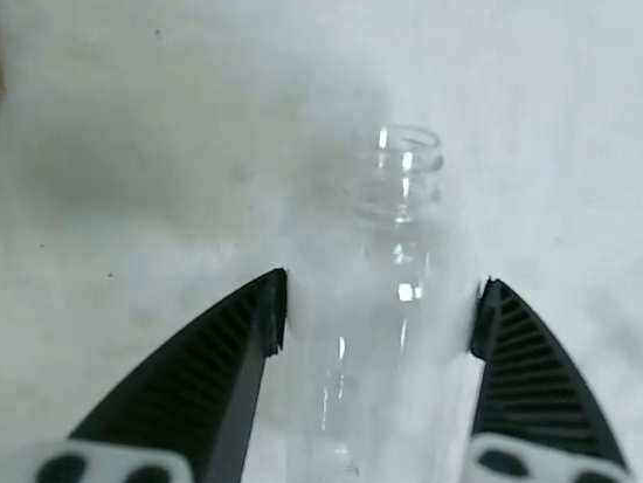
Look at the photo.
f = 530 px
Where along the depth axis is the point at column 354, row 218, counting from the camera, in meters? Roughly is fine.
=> The depth is 0.14m.
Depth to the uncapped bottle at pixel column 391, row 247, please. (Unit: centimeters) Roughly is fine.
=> I'd say 14cm.
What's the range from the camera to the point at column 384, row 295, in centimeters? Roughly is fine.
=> Somewhere near 14cm.
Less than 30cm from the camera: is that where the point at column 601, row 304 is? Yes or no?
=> Yes.
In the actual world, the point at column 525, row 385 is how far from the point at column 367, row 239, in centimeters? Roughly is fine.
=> About 6cm, straight-line.
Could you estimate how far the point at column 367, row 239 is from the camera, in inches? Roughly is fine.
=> It's roughly 5in from the lens.
